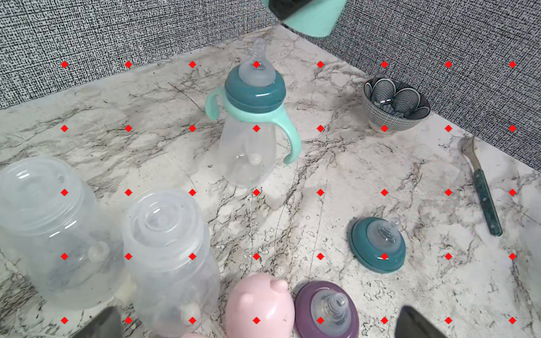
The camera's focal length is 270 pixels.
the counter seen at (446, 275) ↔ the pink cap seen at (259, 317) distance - 246 mm
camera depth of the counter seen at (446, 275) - 344 mm
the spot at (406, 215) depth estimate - 390 mm
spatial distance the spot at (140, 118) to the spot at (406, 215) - 408 mm
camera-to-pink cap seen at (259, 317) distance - 232 mm
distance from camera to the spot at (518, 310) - 335 mm
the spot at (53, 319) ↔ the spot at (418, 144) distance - 547 mm
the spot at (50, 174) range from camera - 175 mm
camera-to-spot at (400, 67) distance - 643 mm
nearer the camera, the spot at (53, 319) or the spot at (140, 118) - The spot at (53, 319)
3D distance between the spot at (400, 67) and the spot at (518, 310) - 480 mm
